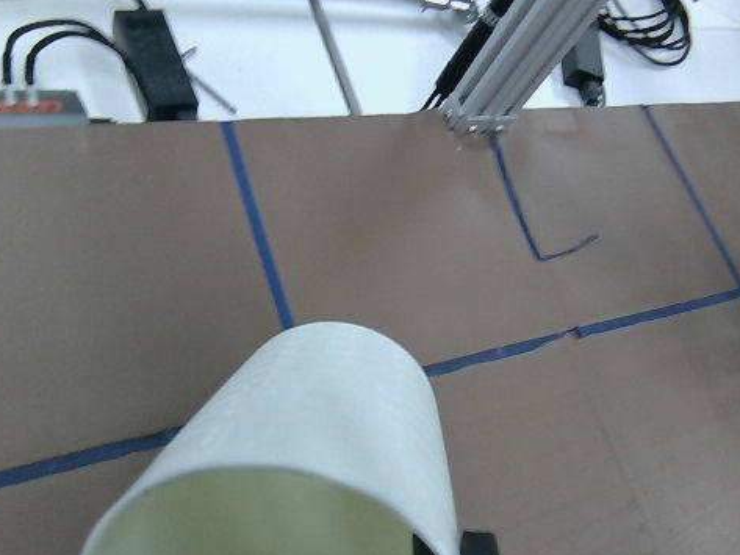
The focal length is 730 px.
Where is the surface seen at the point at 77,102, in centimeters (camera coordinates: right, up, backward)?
(-22.8, 13.7, -58.8)

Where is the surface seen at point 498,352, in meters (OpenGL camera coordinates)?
(0.104, -0.061, -0.582)

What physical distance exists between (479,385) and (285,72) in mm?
378

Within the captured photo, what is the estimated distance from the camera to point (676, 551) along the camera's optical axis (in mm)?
552

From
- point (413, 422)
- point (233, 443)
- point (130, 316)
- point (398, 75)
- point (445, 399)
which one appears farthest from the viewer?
point (398, 75)

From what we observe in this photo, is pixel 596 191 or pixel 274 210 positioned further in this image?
pixel 596 191

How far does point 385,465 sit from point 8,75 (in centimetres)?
57.8

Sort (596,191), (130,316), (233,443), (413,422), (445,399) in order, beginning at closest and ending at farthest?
(233,443), (413,422), (130,316), (445,399), (596,191)

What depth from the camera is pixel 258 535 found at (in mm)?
194

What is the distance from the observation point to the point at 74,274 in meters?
0.486

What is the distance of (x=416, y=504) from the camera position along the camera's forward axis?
13.7 cm

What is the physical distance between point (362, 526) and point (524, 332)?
42.4 centimetres

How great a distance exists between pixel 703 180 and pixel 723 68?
0.372 m

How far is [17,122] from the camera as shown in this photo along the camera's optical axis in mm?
541

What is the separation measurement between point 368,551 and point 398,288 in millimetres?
391

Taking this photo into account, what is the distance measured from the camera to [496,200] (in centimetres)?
65.8

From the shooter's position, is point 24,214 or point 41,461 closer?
point 41,461

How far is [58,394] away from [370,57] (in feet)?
1.646

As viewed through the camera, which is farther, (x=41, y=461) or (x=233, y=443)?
(x=41, y=461)

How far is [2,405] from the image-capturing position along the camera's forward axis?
43.3 centimetres

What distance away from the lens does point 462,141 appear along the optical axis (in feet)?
2.211

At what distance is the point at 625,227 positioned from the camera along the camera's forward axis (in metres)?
0.708

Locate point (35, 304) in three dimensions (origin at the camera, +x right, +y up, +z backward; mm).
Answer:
(-210, -17, -468)
